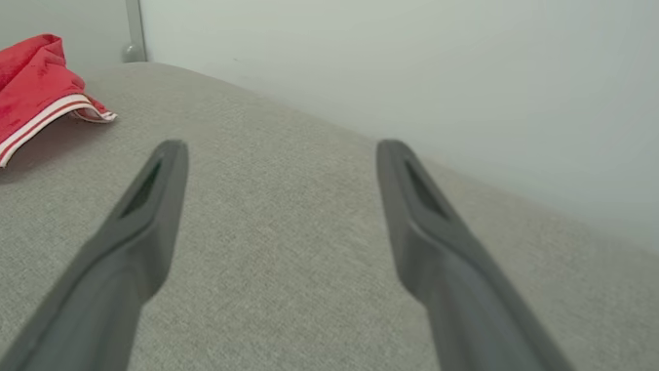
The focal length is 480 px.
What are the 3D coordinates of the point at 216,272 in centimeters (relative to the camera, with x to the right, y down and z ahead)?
(-7.5, 5.7, 31.8)

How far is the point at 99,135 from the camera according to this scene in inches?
17.45

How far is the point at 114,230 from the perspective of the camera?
7.9 centimetres

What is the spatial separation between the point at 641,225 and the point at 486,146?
0.183 m

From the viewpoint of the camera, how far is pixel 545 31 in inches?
20.75

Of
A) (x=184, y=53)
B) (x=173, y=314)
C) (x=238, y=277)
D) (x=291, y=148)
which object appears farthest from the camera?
(x=184, y=53)

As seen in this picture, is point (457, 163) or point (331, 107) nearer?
point (457, 163)

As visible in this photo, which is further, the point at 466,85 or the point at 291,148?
the point at 466,85

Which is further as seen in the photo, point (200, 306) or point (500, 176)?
point (500, 176)

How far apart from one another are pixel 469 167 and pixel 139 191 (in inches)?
23.81

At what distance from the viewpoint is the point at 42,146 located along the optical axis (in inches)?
16.43

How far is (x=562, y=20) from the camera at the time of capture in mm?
512

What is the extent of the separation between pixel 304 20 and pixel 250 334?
53.7cm

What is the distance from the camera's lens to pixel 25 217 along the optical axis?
0.341 meters

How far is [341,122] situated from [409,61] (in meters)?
0.159

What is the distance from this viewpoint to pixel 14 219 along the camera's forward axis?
339mm

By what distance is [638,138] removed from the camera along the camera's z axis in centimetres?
52.7

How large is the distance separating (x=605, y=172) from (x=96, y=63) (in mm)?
875

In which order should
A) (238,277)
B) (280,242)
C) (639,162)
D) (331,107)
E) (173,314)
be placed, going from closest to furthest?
(173,314) → (238,277) → (280,242) → (639,162) → (331,107)

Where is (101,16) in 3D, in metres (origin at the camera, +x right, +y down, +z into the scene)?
(-0.449, -0.332, 0.861)

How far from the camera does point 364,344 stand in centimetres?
28.9

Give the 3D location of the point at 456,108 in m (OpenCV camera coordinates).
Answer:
(0.163, -0.100, 0.627)

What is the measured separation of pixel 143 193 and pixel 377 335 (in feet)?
0.760
